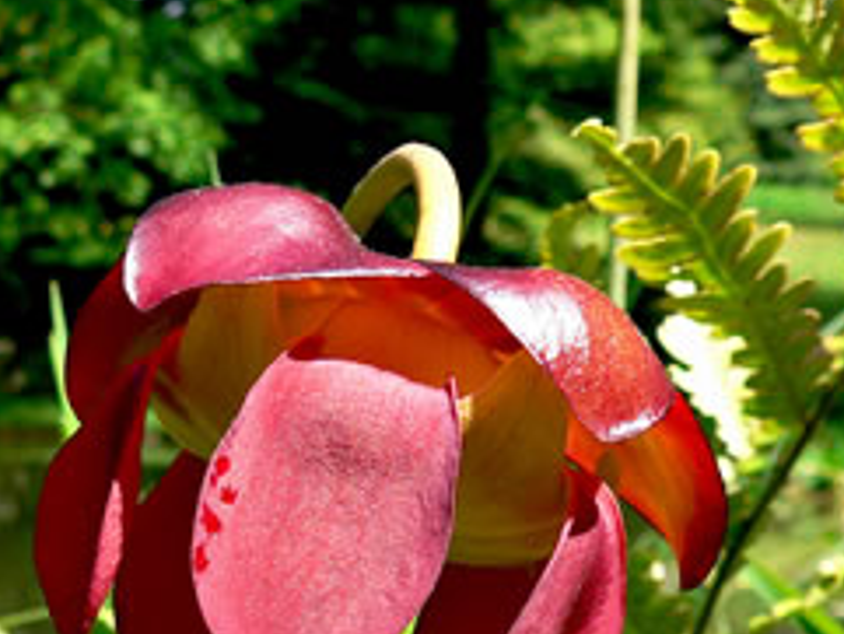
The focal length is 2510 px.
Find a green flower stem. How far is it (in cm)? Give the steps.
Pixel: (429, 197)
Edges: (369, 169), (460, 232)
Span in pixels = sqrt((460 - 369)**2 + (232 - 169)**2) = 111 px
Real span ~ 1.0 cm
Distance = focal length * real span / span in pixels = 2510 * 1.0 / 111 = 22.6 cm
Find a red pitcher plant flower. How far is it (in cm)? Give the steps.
Pixel: (365, 481)
Edges: (71, 383), (695, 579)
Span in pixels = sqrt((695 - 71)**2 + (579 - 383)**2) = 654 px
Real span ~ 5.4 cm
Distance = focal length * real span / span in pixels = 2510 * 5.4 / 654 = 20.7 cm
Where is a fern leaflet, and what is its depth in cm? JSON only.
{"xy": [831, 92], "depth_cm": 23.6}
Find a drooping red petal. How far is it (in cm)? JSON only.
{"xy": [323, 520], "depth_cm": 19.7}
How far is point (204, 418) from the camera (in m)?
0.21
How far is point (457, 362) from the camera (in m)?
0.21
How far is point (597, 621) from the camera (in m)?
0.21
